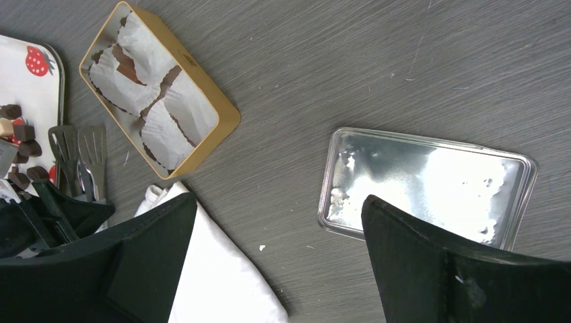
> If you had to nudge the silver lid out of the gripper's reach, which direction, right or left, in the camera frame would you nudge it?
Right.
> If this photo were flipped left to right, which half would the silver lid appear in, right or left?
Left.
